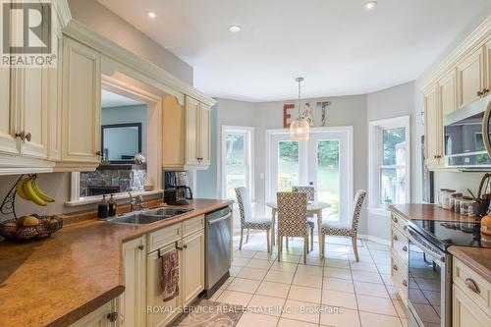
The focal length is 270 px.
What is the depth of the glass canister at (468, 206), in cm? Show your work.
Edge pixels: (468, 196), (468, 216)
Actual span: about 17.1 cm
Span in pixels = 216 - 196 = 20 px
Distance = focal length * actual span / span in pixels = 270 * 17.1 / 20 = 230.8 cm
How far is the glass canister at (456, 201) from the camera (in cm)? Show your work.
Edge pixels: (459, 192), (455, 212)
Actual span: about 19.5 cm
Span in pixels = sqrt((459 - 455)^2 + (212 - 192)^2) = 20 px
Distance = focal length * actual span / span in pixels = 270 * 19.5 / 20 = 263.2 cm
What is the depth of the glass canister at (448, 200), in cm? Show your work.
Edge pixels: (449, 189), (445, 209)
Actual span: about 20.5 cm
Span in pixels = sqrt((449 - 445)^2 + (209 - 189)^2) = 20 px
Distance = focal length * actual span / span in pixels = 270 * 20.5 / 20 = 276.8 cm
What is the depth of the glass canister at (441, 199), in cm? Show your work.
Edge pixels: (442, 188), (438, 206)
Actual span: about 19.5 cm
Span in pixels = sqrt((442 - 438)^2 + (206 - 188)^2) = 18 px
Distance = focal length * actual span / span in pixels = 270 * 19.5 / 18 = 292.5 cm
